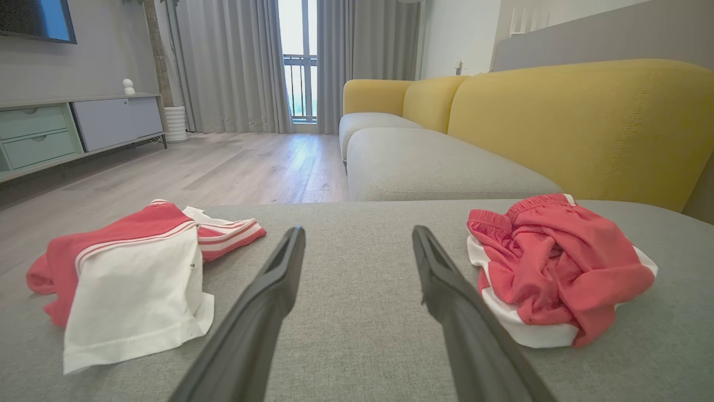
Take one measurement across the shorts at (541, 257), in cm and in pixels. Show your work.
Actual span ≈ 13.9 cm
Edge pixels: (499, 214), (608, 326)
Apparent span = √((608 - 499)² + (326 - 214)²) = 156 px
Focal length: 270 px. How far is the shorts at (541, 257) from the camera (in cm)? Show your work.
Distance = focal length · actual span / apparent span = 270 · 13.9 / 156 = 24.1 cm
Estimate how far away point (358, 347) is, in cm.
21.3
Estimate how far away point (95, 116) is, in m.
1.756
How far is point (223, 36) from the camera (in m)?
3.182
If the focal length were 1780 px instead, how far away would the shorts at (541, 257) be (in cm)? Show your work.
Distance = focal length · actual span / apparent span = 1780 · 13.9 / 156 = 158.6 cm
